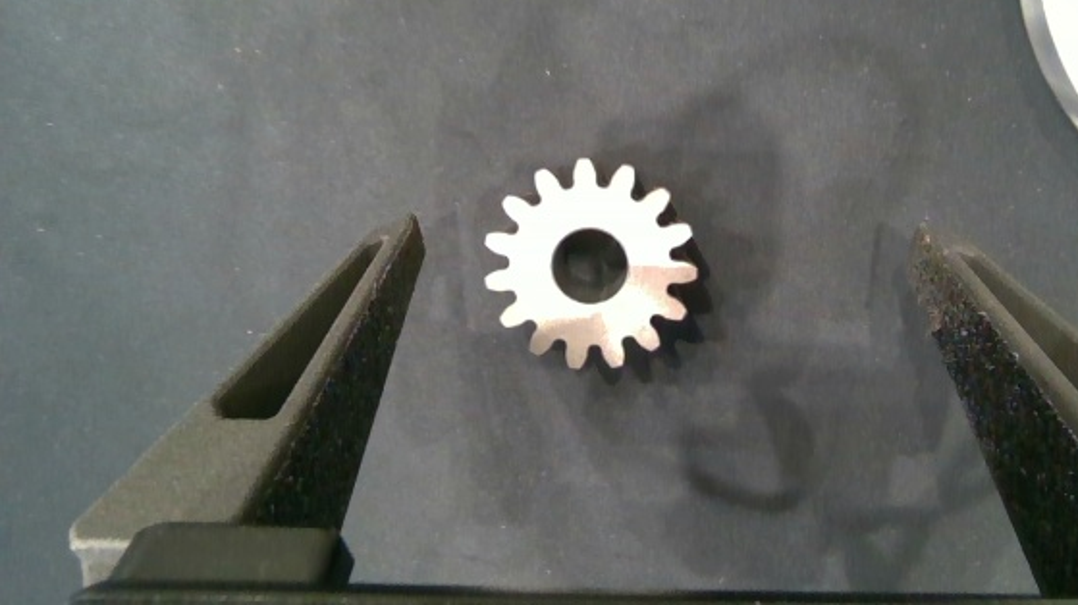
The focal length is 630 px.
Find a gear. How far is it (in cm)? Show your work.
Position in the image: (585, 216)
Opposite edges: (535, 322), (659, 190)
Apparent size = √((659 − 535)² + (322 − 190)²) = 181 px
Physical size ≈ 3.6 cm
Depth = focal length × physical size / apparent size = 630 × 3.6 / 181 = 12.5 cm
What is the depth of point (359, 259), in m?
0.106
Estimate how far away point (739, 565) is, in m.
0.159
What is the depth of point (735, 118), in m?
0.144
